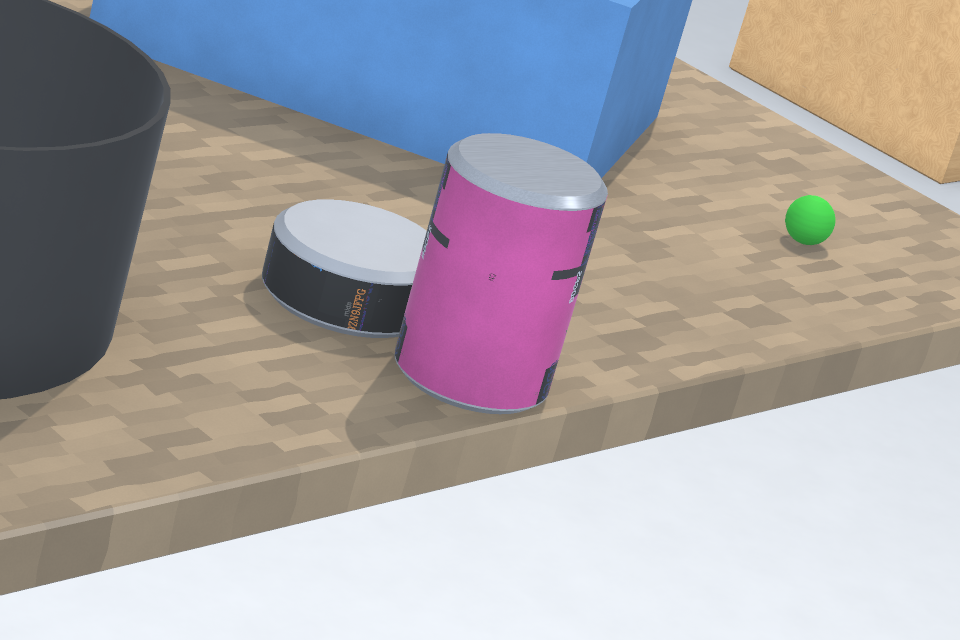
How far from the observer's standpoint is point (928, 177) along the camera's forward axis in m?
3.937

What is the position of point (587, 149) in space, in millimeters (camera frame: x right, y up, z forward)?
(59, 93, 1409)

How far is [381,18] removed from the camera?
4.657ft

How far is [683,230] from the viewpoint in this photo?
143.8cm

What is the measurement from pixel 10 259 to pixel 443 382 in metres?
0.220

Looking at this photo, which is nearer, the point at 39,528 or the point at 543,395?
the point at 39,528

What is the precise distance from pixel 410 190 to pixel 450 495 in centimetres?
127.0

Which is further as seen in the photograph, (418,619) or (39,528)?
(418,619)

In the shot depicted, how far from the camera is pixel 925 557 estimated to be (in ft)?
9.121

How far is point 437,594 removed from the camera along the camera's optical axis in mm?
2450

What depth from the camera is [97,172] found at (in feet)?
3.417

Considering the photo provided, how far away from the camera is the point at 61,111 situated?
3.872 feet

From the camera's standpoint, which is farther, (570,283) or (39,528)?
(570,283)

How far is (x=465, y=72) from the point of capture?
4.643 ft

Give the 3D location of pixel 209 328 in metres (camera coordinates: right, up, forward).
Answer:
(-0.123, -0.004, 1.176)

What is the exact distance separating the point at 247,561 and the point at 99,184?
1400 mm

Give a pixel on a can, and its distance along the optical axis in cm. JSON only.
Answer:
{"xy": [499, 273], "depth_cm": 113.5}

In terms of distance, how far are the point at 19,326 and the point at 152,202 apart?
244 mm
